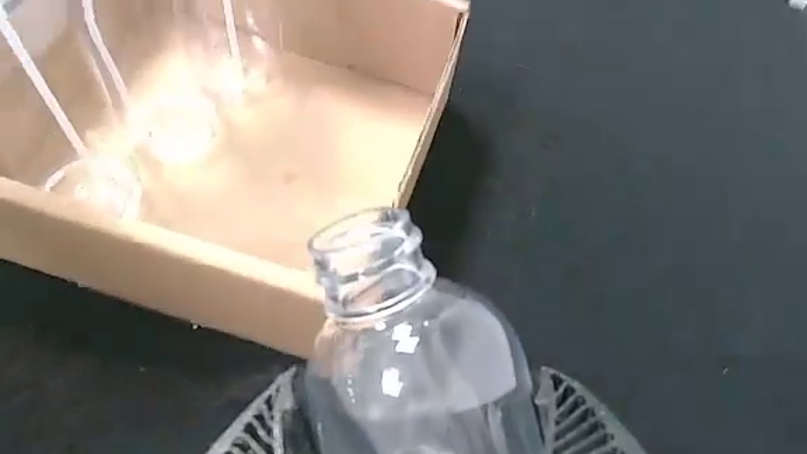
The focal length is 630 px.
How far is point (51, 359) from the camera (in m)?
0.219
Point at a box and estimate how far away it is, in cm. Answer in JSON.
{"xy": [362, 46], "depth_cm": 28.5}
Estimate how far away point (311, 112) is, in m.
0.285
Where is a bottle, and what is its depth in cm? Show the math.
Location: (422, 407)
Opposite edges: (320, 448), (534, 411)
Span in the image = sqrt((534 - 320)^2 + (448 - 411)^2) = 217 px
Actual span ≈ 4.1 cm
Depth = focal length * actual span / span in the image = 630 * 4.1 / 217 = 11.9 cm
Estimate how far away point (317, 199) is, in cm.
26.4
